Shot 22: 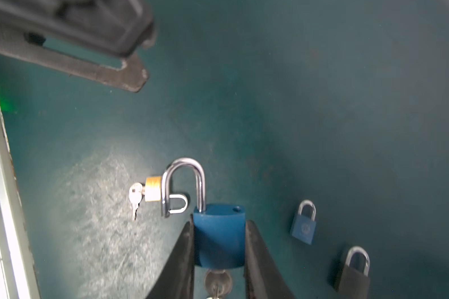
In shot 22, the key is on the left.
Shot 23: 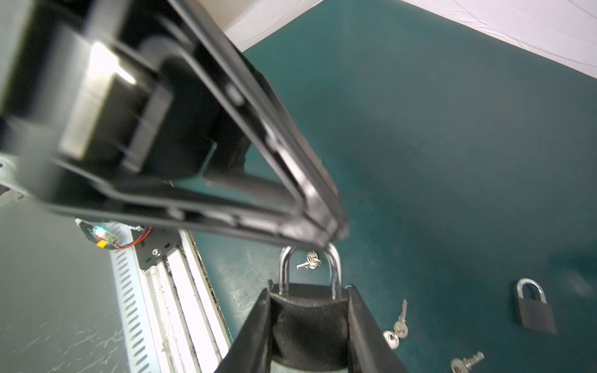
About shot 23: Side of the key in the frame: right.
